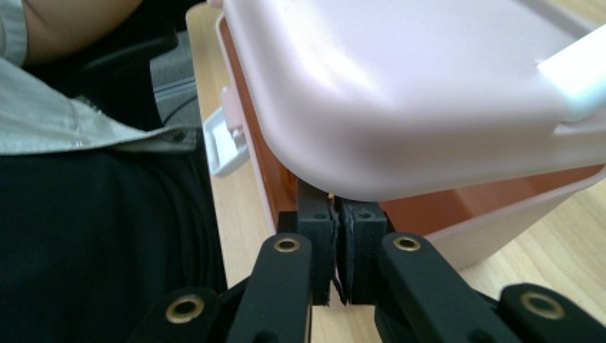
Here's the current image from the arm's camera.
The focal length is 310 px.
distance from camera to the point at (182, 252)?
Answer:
approx. 30.0 cm
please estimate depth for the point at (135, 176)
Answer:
approx. 31.9 cm
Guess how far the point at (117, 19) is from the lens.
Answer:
approx. 35.8 cm
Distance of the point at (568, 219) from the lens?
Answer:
approx. 24.4 cm
